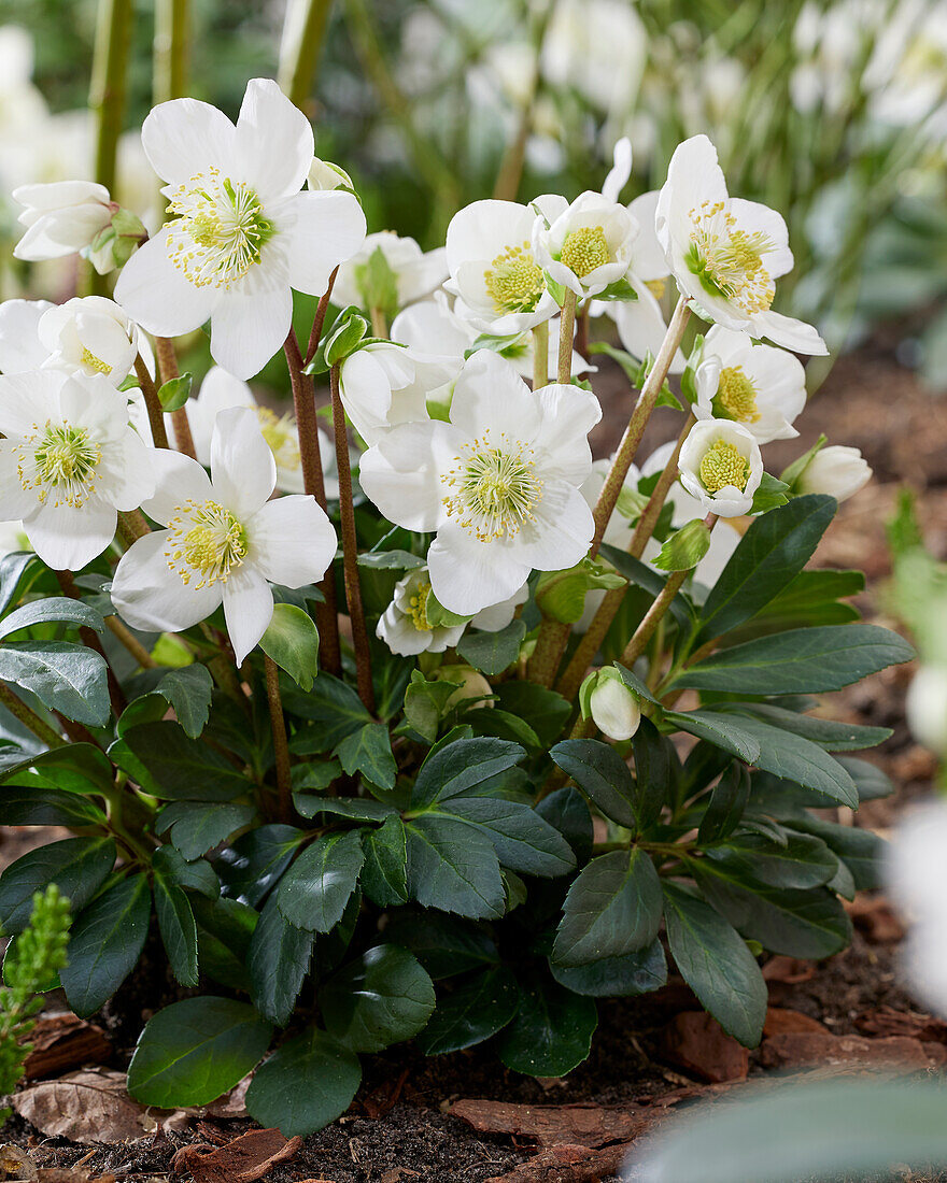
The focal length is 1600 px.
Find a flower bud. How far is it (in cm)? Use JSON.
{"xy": [60, 217], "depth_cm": 43.8}
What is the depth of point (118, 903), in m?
0.448
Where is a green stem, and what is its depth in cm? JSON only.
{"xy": [352, 551], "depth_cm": 44.7}
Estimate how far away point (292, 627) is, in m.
0.430
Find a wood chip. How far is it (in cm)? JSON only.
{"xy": [559, 1122], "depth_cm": 44.9}
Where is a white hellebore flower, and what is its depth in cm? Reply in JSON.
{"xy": [236, 227], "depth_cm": 41.6}
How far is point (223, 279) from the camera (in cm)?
41.7
